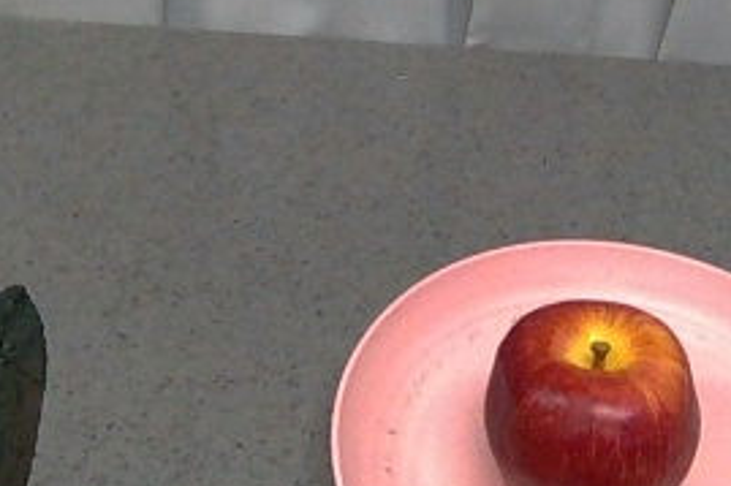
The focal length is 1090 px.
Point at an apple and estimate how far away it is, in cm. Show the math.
Pixel: (588, 405)
Edges: (485, 419), (699, 419)
Apparent span = 699 - 485 = 214 px
True span ~ 7.4 cm
Depth = focal length * true span / apparent span = 1090 * 7.4 / 214 = 37.7 cm
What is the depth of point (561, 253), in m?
0.500
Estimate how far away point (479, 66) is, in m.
0.703
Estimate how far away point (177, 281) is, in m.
0.513
